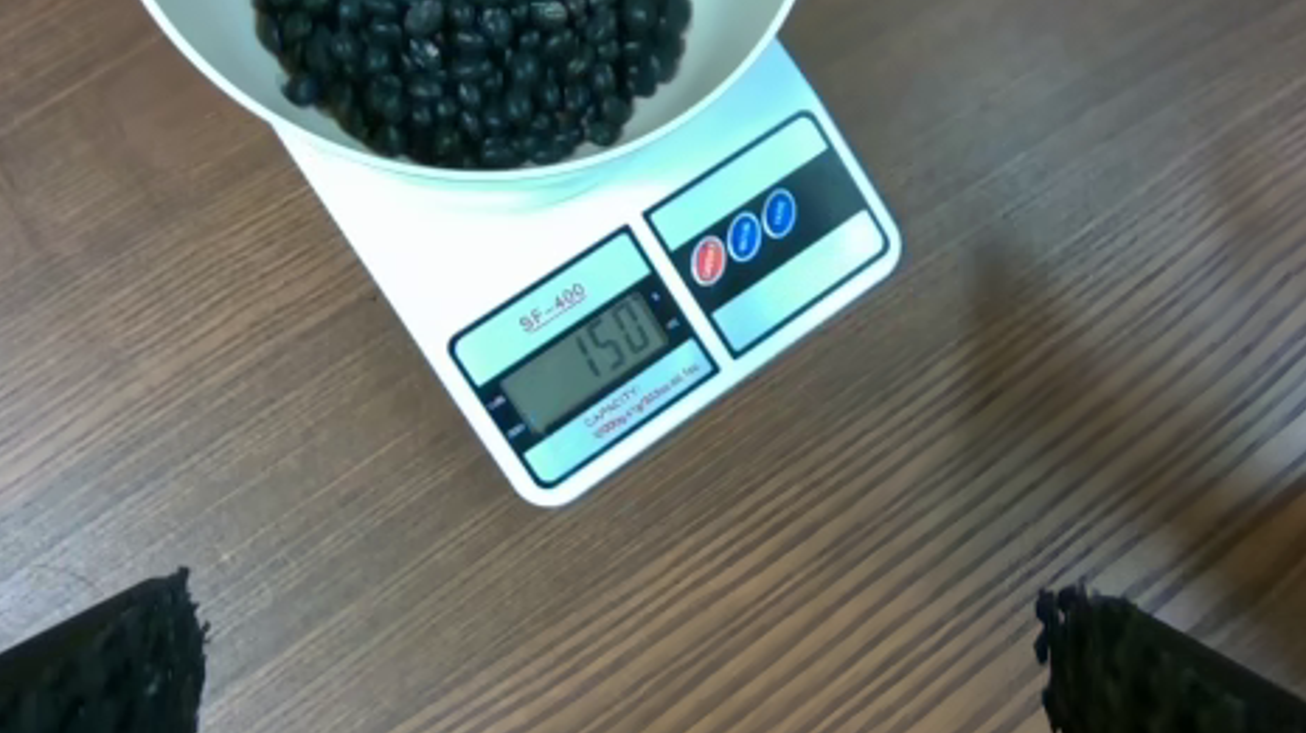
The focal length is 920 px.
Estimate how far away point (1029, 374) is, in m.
0.325
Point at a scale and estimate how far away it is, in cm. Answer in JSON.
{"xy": [596, 307], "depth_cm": 28.4}
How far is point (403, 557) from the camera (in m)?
0.284
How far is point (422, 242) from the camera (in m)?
0.273
